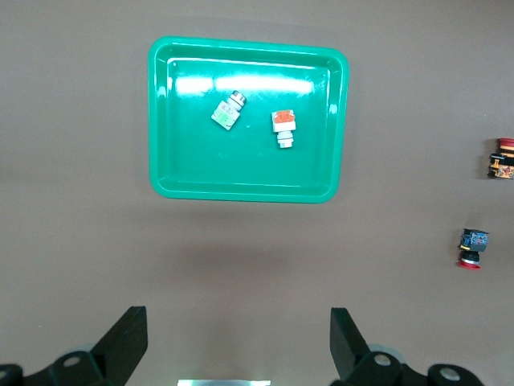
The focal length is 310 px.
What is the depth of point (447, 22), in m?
0.544
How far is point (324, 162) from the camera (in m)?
0.572
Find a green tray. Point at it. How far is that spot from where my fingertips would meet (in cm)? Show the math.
Where the fingertips would meet: at (239, 314), depth ≈ 16.4 cm
Green tray: at (202, 161), depth ≈ 56.3 cm
Forward = object depth - fingertip depth = 56.3 - 16.4 = 39.9 cm
Right of the fingertips ≈ -9.2 cm
Down from the fingertips ≈ -12.6 cm
Total distance = sqrt(forward^2 + right^2 + down^2) = sqrt(39.9^2 + (-9.2)^2 + (-12.6)^2) = 42.8 cm
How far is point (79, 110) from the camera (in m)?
0.529
